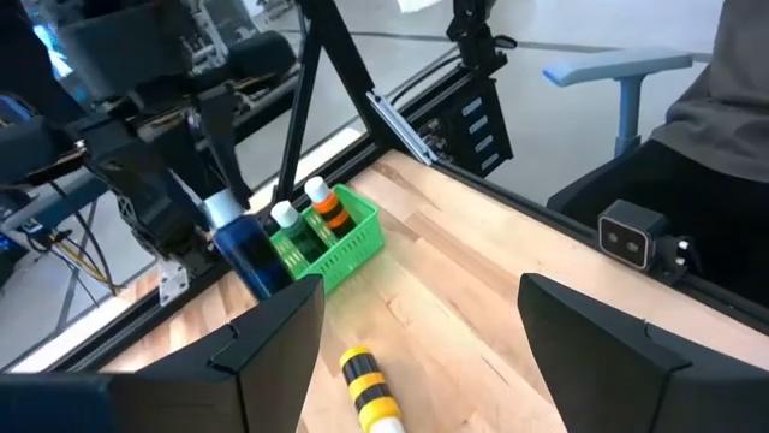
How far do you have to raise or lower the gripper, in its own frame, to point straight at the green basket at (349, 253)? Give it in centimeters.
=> 14.2 cm down
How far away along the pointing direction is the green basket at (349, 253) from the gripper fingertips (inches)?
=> 13.0 in
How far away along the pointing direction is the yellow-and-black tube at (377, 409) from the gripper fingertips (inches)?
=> 5.9 in
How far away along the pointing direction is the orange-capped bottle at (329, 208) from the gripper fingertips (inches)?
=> 15.0 in
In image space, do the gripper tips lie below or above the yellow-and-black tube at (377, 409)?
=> above
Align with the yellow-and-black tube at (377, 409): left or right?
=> left
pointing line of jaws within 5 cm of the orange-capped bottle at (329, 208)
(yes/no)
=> no
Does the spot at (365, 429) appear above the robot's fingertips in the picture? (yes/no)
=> no
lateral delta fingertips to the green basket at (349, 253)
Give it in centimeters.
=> 5.8 cm to the left
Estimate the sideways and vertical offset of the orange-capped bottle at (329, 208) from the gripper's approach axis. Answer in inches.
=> 3.4 in to the left; 4.0 in down
